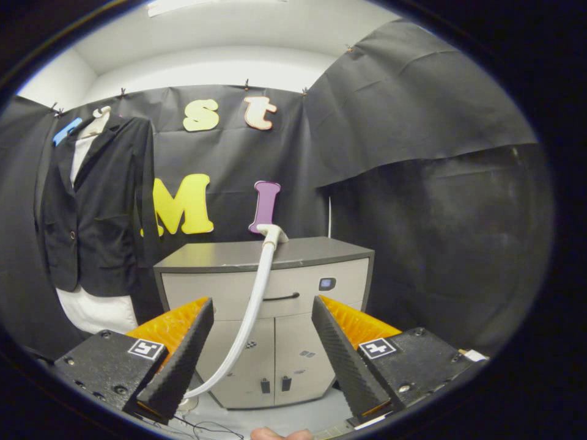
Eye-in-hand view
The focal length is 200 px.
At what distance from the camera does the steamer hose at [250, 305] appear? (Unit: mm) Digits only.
331

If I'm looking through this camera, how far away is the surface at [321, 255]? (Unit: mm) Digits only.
462

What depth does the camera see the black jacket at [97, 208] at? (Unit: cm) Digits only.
31.6

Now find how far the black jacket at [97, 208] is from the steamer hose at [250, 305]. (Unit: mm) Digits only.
482

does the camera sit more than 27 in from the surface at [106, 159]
no

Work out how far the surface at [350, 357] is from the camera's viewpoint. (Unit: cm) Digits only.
6.8

